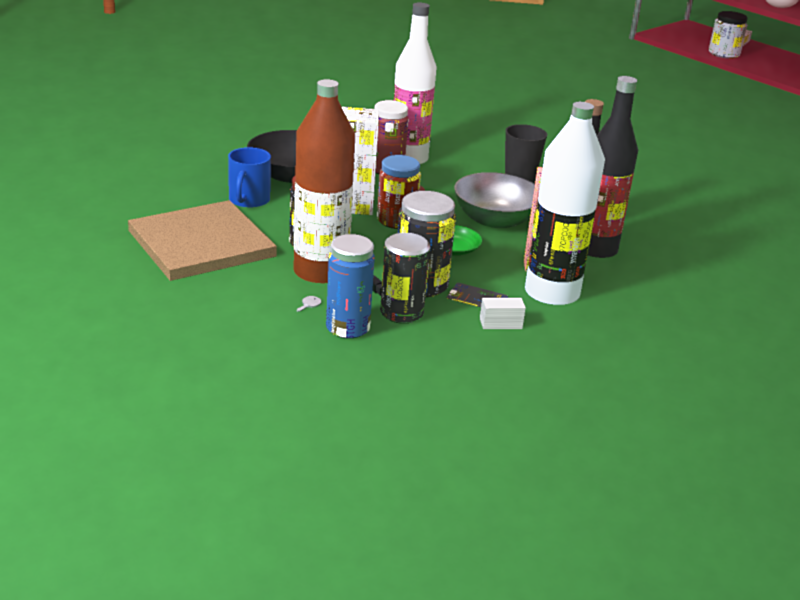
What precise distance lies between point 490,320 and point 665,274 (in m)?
0.37

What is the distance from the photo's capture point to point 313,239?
1641mm

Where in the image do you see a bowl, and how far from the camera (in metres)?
(495, 198), 1.951 metres

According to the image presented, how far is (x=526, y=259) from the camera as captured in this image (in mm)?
1755

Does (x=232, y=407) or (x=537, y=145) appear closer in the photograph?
(x=232, y=407)

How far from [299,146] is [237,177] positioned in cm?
28.2

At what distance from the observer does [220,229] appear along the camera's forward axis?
1.76 m

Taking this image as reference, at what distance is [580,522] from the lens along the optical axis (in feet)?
4.12

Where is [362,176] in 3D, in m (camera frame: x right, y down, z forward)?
(-0.065, -0.213, 1.853)

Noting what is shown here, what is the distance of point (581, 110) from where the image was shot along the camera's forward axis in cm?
153.9

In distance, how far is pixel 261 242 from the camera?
173.6cm

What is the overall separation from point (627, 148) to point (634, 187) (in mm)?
362

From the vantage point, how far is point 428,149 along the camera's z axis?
6.893ft

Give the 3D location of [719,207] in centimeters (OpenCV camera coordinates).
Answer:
(60.1, -17.4, 202.0)

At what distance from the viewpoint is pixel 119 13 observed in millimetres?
2769

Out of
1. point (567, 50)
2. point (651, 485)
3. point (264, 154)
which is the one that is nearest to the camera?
point (651, 485)

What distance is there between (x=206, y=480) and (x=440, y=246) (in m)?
0.54

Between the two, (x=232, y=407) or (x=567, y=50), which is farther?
(x=567, y=50)
